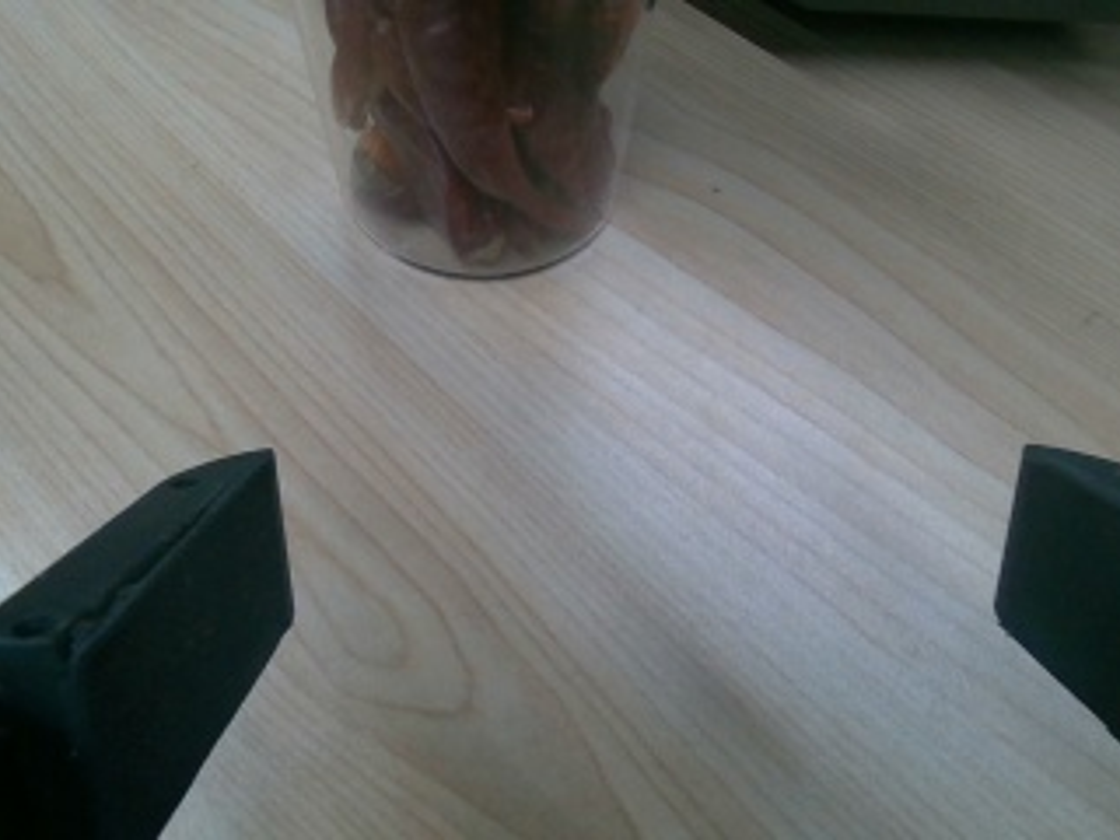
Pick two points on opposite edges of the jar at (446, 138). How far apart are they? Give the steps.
True size ~ 5.8 cm
Edge pixels: (327, 138), (624, 138)
Size in the image = 624 - 327 = 297 px
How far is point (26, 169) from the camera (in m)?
0.17
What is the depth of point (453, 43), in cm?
11.5
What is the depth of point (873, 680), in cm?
13.2
